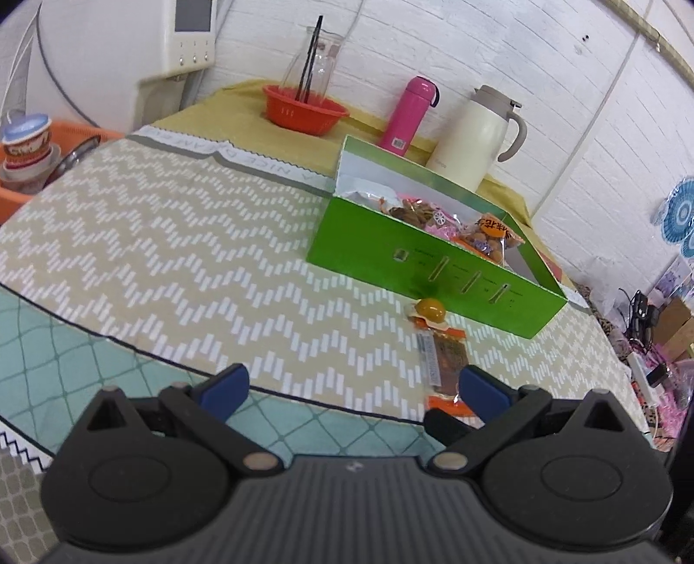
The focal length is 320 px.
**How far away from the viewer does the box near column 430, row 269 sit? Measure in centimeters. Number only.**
28.3

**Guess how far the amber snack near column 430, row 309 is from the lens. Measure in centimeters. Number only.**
27.9

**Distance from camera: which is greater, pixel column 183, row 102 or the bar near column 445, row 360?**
pixel column 183, row 102

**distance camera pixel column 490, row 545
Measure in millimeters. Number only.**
36

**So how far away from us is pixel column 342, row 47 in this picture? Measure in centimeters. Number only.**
57.2

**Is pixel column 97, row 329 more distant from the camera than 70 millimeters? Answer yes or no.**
Yes.

